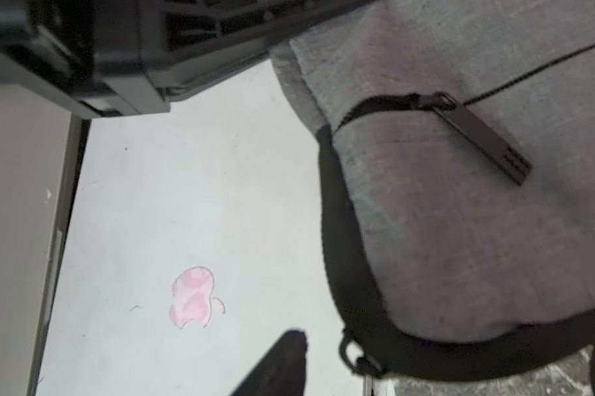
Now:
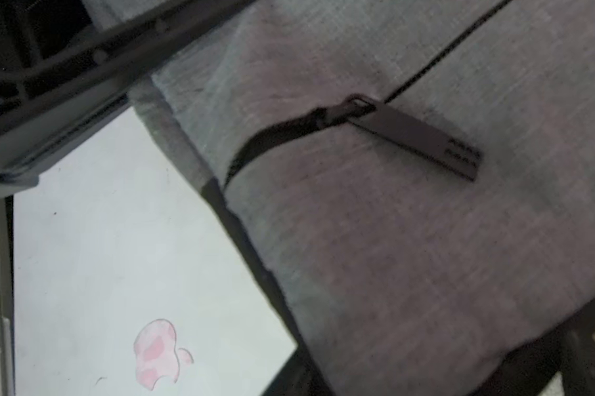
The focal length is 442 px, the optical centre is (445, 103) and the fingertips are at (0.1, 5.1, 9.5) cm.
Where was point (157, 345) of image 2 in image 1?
[194, 289]
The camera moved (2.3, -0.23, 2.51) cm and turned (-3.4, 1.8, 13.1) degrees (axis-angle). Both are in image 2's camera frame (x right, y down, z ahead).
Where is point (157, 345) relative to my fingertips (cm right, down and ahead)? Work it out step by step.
Match in image 1: (194, 289)
Lens distortion: small
Corrected for the turn = (194, 289) rotated by (3.4, -1.8, -13.1) degrees = (228, 314)
Disparity in x = 228 - 157 = 71 px
Pixels from centre = 228 - 445 = -217 px
Depth = (focal length * move right - pixels from centre * move ahead) / disparity = (442 * 2.3 - (-217) * 2.51) / 71 = (1016.6 - (-544.67)) / 71 = 1561.27 / 71 = 22.0 cm
Right of the camera ~ -14.4 cm
Down from the camera ~ 11.2 cm
From the fingertips = (right, down, depth) - fingertips = (-14.4, 11.2, 22.0) - (0.1, 5.1, 9.5) = (-14.5, 6.1, 12.5) cm
If I closed now, would that point be between the fingertips? no
